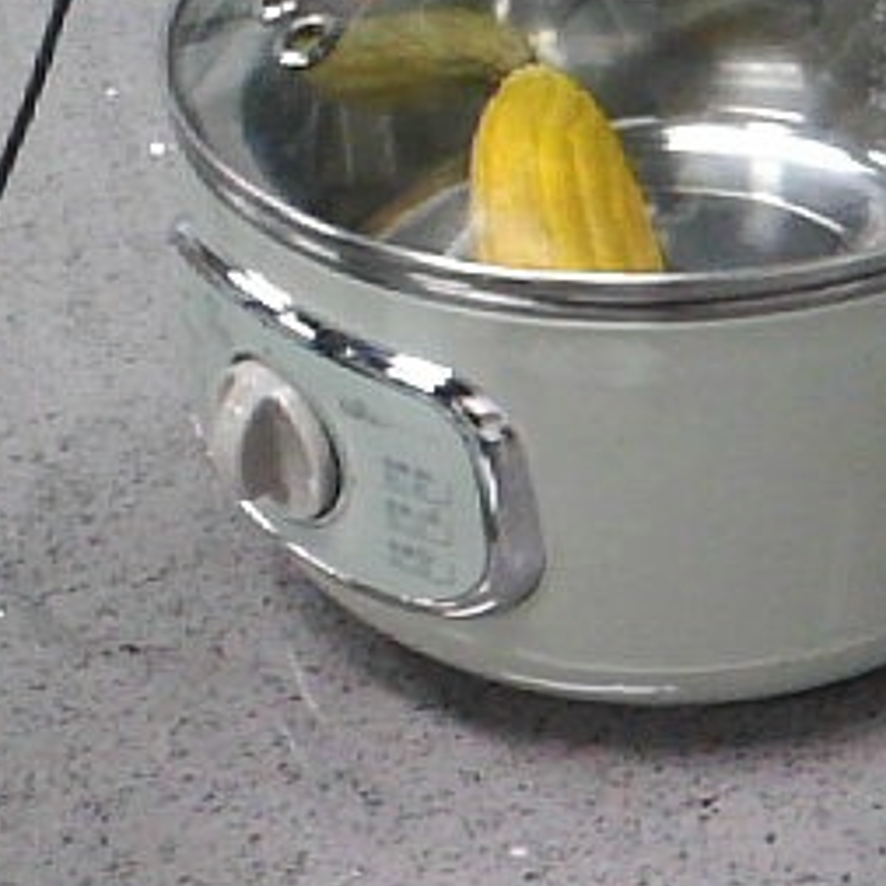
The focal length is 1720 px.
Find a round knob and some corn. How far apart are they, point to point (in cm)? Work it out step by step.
Round knob: pixel (274, 460), depth: about 38.6 cm
Corn: pixel (555, 197), depth: about 43.8 cm
Difference across the image: about 9.4 cm
Depth difference = 43.8 - 38.6 = 5.2 cm
Straight-line distance = sqrt(difference across the image^2 + depth difference^2) = sqrt(9.4^2 + 5.2^2) = 10.7 cm
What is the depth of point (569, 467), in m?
0.36
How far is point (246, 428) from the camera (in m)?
0.38
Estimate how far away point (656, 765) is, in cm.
42.6
